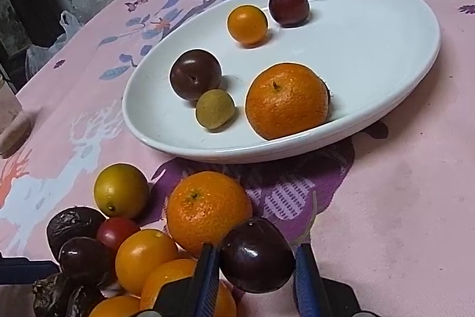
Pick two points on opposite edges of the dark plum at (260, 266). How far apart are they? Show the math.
Physical size: about 2.8 cm
Opposite edges: (235, 226), (275, 290)
Size in the image = sqrt((275 - 235)^2 + (290 - 226)^2) = 75 px
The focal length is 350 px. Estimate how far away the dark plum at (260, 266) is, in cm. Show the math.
Distance = focal length * physical size / size in the image = 350 * 2.8 / 75 = 13.1 cm
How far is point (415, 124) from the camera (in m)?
0.20
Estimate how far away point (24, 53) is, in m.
1.50
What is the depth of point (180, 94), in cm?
27.1
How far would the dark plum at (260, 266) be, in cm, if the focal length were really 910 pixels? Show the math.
Distance = focal length * physical size / size in the image = 910 * 2.8 / 75 = 34.0 cm
